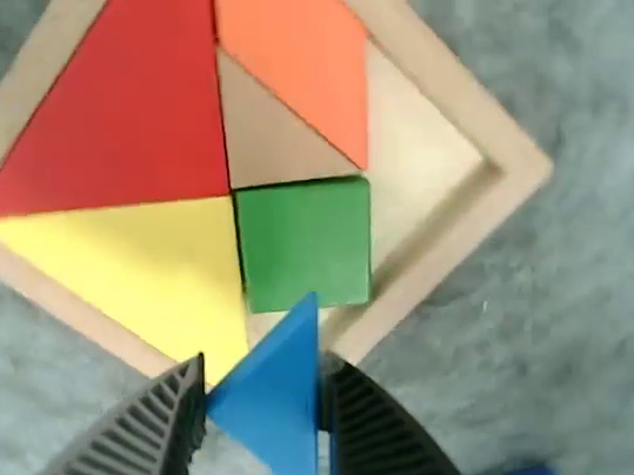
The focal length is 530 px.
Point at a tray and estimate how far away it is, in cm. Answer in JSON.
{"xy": [507, 179], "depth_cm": 13.5}
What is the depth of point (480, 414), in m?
0.179
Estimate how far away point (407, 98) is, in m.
0.122
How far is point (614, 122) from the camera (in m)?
0.132
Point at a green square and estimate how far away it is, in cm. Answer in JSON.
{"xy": [307, 242], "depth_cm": 13.5}
